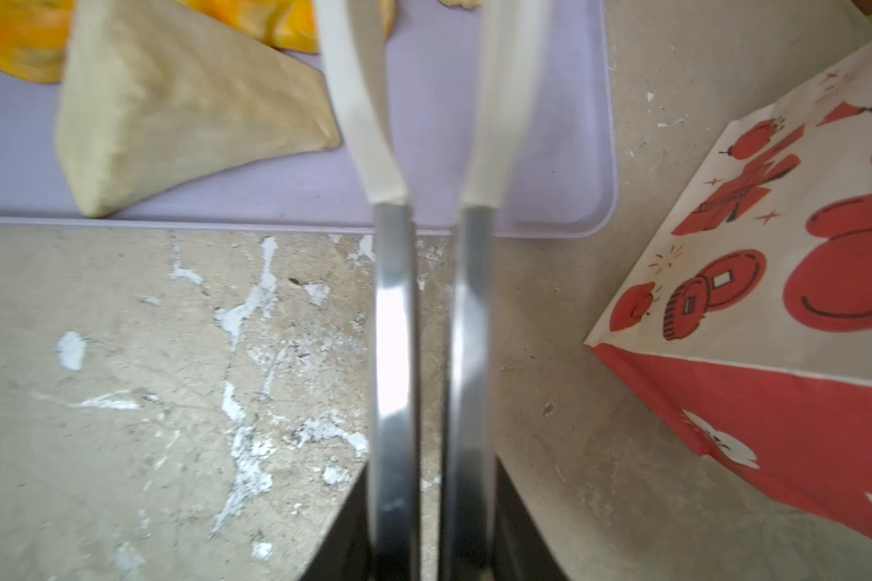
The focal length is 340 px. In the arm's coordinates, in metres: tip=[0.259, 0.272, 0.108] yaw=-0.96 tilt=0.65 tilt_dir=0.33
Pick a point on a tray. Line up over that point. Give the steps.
Tray: at (300, 192)
Where the gripper would land: (432, 472)
Offset right in the picture ≈ -0.057 m
Offset up in the picture ≈ 0.110 m
Picture right, in the arm's axes = (cos(yaw), sin(yaw)) = (cos(-0.96), sin(-0.96)) = (0.574, -0.819)
Picture up, in the arm's axes = (-sin(yaw), cos(yaw)) = (0.819, 0.574)
Move = offset right * picture right + offset up * picture up = -0.057 * (0.574, -0.819) + 0.110 * (0.819, 0.574) = (0.057, 0.110) m
Target = tip + move = (0.259, 0.272) + (0.057, 0.110) = (0.316, 0.382) m
Length of the move = sqrt(0.057^2 + 0.110^2) = 0.124 m
Lined up before moving (within 0.02 m)? 0.124 >= 0.02, so no
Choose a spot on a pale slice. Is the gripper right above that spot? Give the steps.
Pale slice: at (184, 101)
Where the gripper would land: (432, 472)
Offset right in the picture ≈ -0.093 m
Offset up in the picture ≈ 0.120 m
Picture right, in the arm's axes = (cos(yaw), sin(yaw)) = (cos(-0.96), sin(-0.96)) = (0.574, -0.819)
Picture up, in the arm's axes = (-sin(yaw), cos(yaw)) = (0.819, 0.574)
Move = offset right * picture right + offset up * picture up = -0.093 * (0.574, -0.819) + 0.120 * (0.819, 0.574) = (0.045, 0.145) m
Target = tip + move = (0.259, 0.272) + (0.045, 0.145) = (0.304, 0.417) m
Length of the move = sqrt(0.045^2 + 0.145^2) = 0.152 m
Lined up (within 0.02 m)? 0.152 >= 0.02, so no
